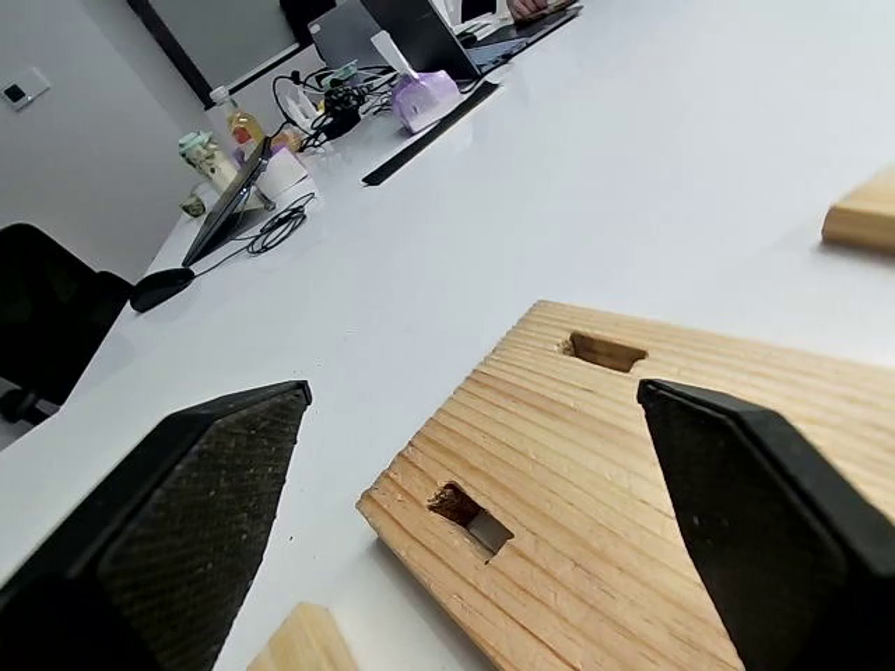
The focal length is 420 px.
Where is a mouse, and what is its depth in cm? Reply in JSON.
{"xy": [157, 287], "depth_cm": 68.1}
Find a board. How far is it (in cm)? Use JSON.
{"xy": [523, 503], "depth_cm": 14.8}
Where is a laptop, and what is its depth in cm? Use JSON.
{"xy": [467, 63], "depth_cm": 76.1}
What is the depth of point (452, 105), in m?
0.71
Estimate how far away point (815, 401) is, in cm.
13.4
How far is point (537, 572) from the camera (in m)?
0.13
